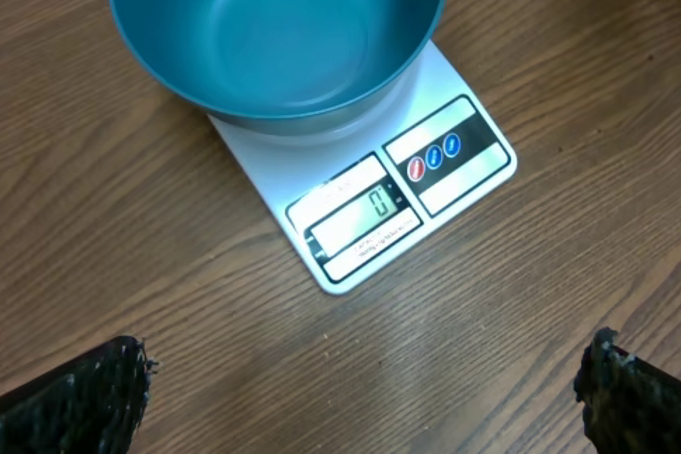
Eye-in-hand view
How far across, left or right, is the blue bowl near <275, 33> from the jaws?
left: 0.059 metres

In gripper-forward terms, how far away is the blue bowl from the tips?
0.232 metres

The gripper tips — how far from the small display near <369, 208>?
0.190 metres

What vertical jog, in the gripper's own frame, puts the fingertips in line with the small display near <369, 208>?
down: 0.056 metres

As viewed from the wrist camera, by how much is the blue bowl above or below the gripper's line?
up: 0.042 metres

